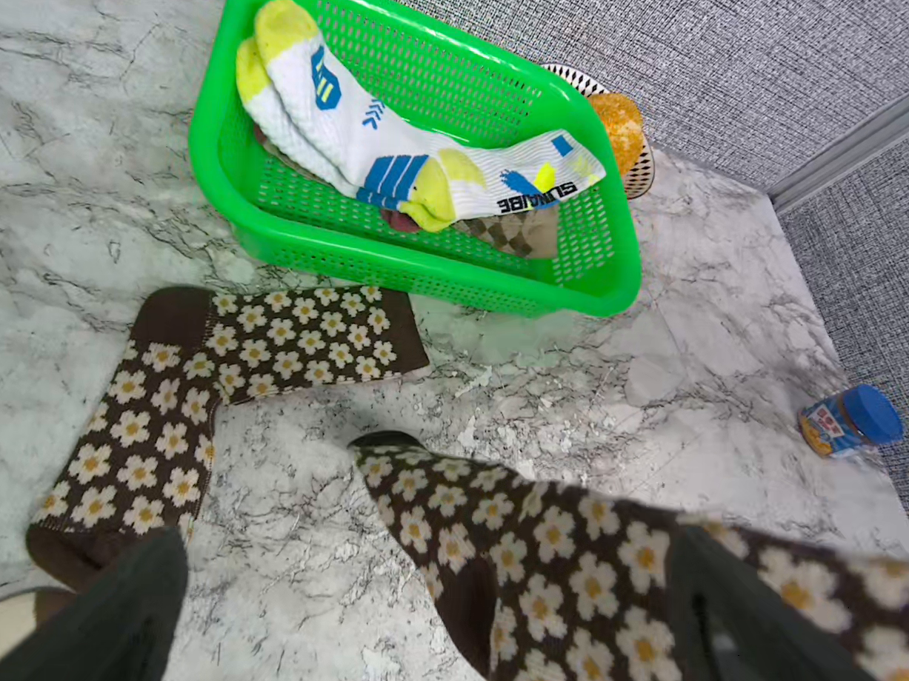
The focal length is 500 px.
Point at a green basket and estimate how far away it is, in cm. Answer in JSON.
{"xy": [463, 88], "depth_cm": 51.3}
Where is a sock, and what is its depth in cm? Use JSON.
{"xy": [413, 172], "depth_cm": 41.9}
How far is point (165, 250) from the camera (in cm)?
36.2
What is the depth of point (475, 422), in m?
0.41
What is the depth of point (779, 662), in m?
0.07
